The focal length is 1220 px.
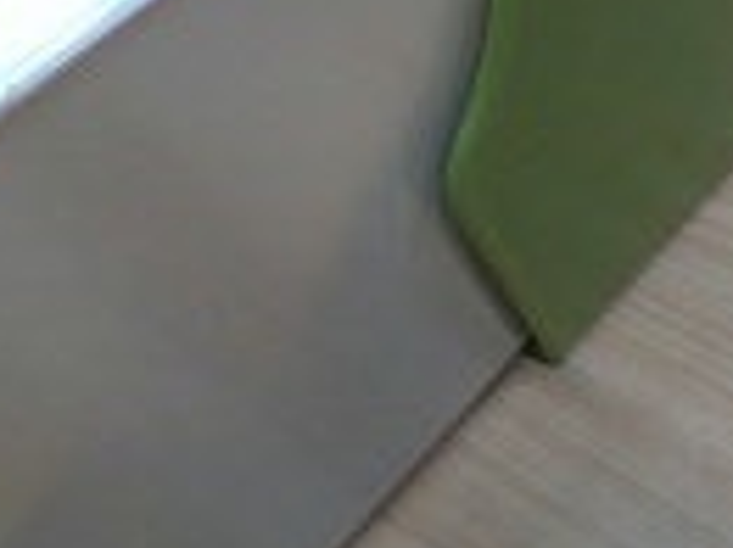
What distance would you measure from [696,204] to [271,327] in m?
0.121

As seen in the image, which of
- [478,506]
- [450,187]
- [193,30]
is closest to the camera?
[193,30]

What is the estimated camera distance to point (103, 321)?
9.5 cm

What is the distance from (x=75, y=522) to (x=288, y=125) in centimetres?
4.1

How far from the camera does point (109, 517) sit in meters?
0.114

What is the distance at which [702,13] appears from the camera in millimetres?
180

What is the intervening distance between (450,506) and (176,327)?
97 millimetres

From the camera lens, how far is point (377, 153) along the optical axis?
0.419ft

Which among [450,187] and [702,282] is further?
[702,282]

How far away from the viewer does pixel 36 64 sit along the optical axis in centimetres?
7.9

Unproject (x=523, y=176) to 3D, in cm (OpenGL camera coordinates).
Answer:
(1.9, 1.2, -15.6)

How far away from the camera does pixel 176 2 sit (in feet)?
0.277

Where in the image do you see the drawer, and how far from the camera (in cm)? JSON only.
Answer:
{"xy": [148, 349], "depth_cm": 10.3}

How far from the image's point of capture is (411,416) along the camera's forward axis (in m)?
0.178

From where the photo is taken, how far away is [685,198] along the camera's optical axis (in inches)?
8.49

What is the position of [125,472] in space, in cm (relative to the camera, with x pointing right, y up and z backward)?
(-2.3, -1.9, -11.2)

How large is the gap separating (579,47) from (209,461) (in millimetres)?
67

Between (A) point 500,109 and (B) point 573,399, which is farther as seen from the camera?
(B) point 573,399
